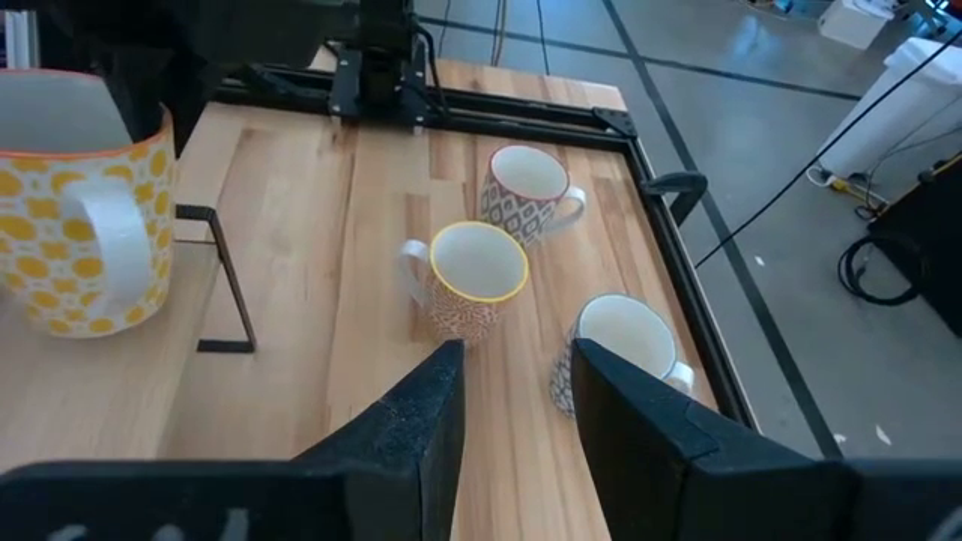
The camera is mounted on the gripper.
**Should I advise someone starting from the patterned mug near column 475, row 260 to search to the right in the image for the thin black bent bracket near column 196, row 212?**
No.

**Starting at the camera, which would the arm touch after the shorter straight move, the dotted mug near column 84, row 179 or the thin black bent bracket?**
The dotted mug.

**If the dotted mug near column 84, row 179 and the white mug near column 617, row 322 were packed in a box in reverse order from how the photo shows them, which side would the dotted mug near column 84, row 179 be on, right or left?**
Right.

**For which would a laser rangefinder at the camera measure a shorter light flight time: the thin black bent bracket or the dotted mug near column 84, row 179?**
The dotted mug.

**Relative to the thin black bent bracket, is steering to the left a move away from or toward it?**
Toward.

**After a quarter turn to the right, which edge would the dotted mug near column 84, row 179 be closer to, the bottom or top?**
Top.

